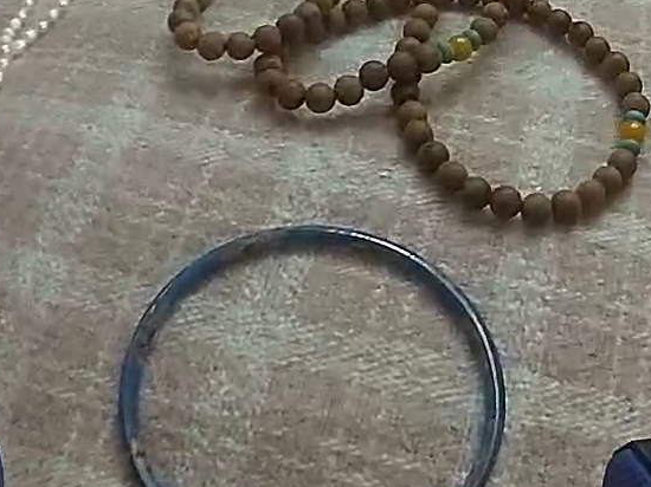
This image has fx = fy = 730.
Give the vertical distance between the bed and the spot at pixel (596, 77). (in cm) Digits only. 0.0
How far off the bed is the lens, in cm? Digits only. 13.0
